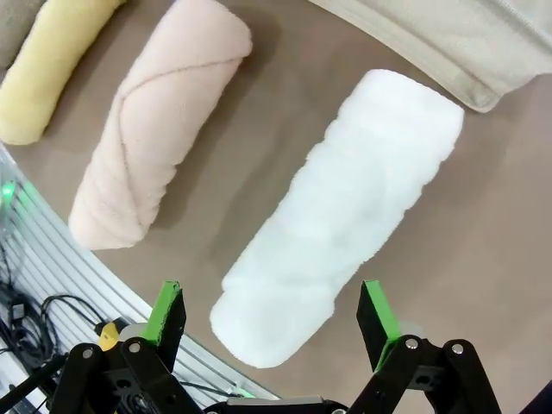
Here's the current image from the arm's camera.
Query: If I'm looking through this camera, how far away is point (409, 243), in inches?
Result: Depth: 9.6 in.
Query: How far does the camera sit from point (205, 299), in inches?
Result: Around 11.0 in.
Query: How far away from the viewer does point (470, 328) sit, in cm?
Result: I'd estimate 24.4 cm.
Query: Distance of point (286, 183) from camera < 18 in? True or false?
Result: True
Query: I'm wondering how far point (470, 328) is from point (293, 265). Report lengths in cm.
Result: Estimated: 20.0 cm.
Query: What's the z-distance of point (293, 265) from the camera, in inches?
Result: 7.4 in or so.
